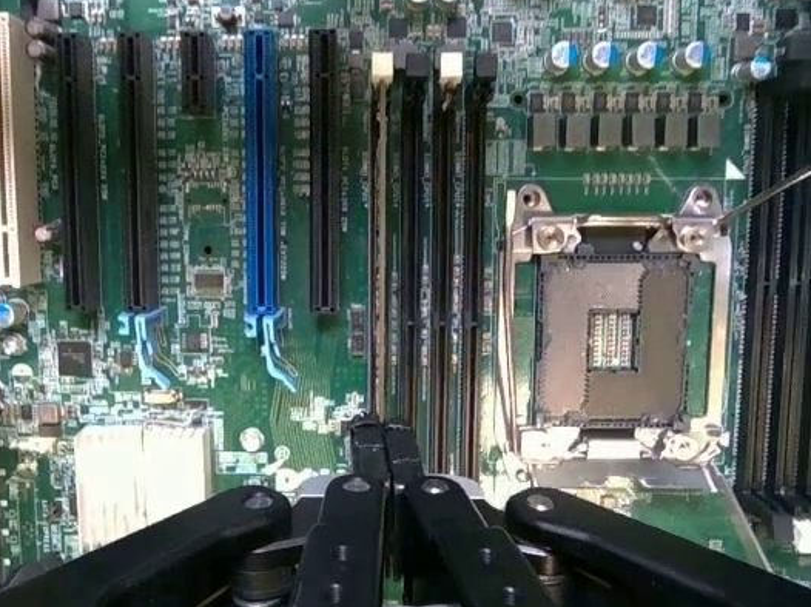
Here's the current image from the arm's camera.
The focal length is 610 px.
What gripper opening do I need for the bare socket? Use metres. 0.046 m
